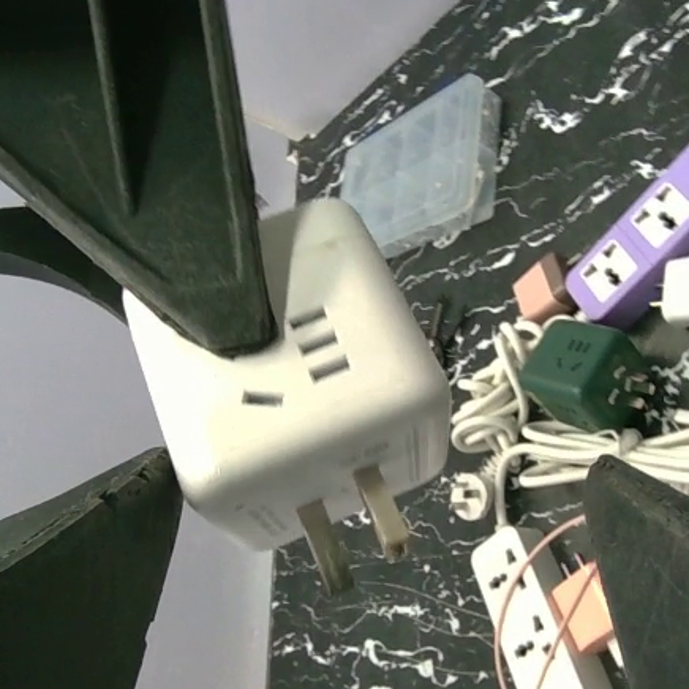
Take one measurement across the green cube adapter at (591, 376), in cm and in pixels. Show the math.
Actual size ≈ 8.1 cm
Opposite edges: (530, 356), (649, 396)
Apparent size = sqrt((649 - 530)^2 + (396 - 356)^2) = 126 px
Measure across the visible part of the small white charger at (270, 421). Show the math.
Actual size ≈ 5.5 cm
Opposite edges: (178, 470), (426, 341)
Apparent size = sqrt((426 - 178)^2 + (470 - 341)^2) = 280 px
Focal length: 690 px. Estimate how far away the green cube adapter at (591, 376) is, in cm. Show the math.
Depth = focal length * actual size / apparent size = 690 * 8.1 / 126 = 44.4 cm
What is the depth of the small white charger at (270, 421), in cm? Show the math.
Depth = focal length * actual size / apparent size = 690 * 5.5 / 280 = 13.6 cm
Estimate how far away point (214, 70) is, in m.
0.136
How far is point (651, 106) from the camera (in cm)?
50.8
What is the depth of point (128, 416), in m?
0.756
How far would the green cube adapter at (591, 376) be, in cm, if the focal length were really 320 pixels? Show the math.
Depth = focal length * actual size / apparent size = 320 * 8.1 / 126 = 20.6 cm
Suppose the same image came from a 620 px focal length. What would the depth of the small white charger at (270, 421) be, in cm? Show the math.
Depth = focal length * actual size / apparent size = 620 * 5.5 / 280 = 12.2 cm
